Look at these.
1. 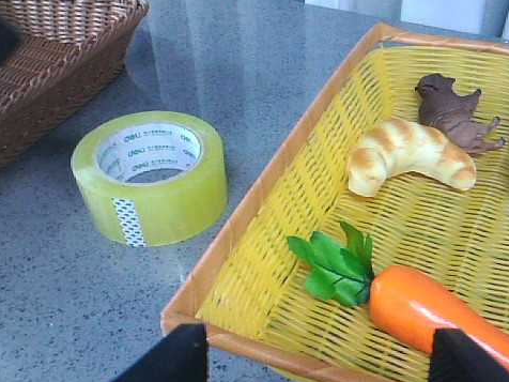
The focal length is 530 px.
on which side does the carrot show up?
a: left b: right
b
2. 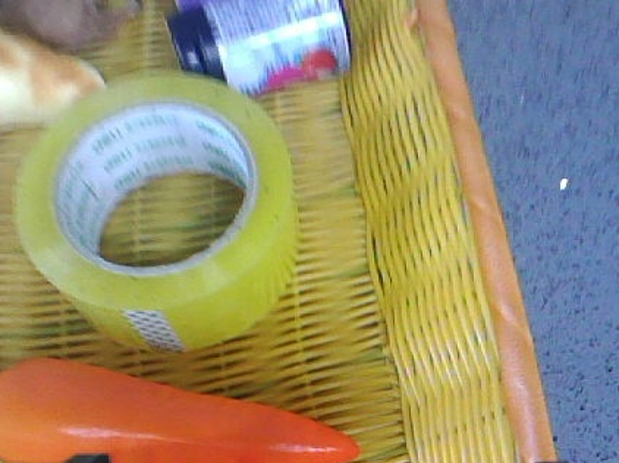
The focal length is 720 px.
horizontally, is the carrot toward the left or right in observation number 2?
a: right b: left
b
